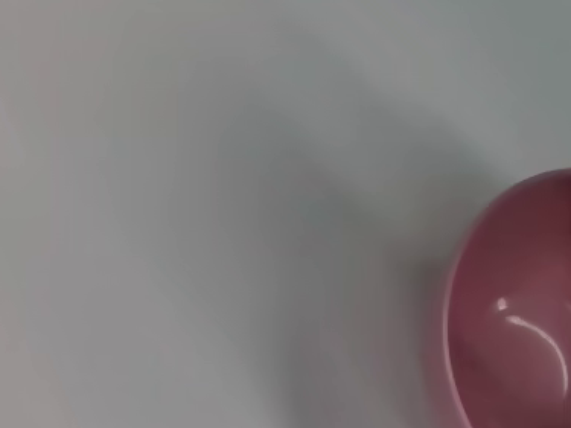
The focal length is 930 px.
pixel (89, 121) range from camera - 441 millimetres
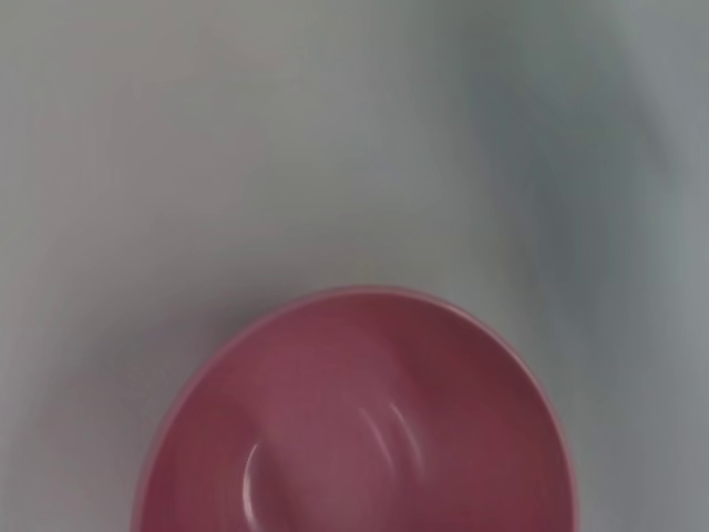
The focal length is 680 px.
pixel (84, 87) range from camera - 278 millimetres
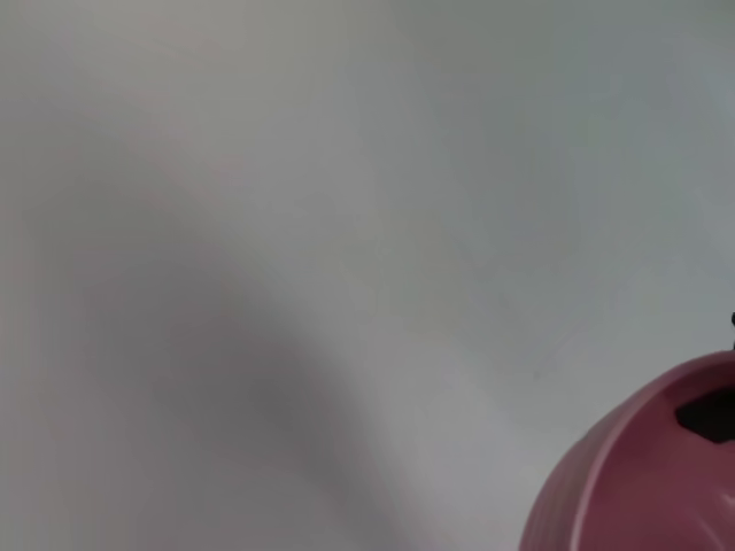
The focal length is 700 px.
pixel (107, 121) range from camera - 331 millimetres
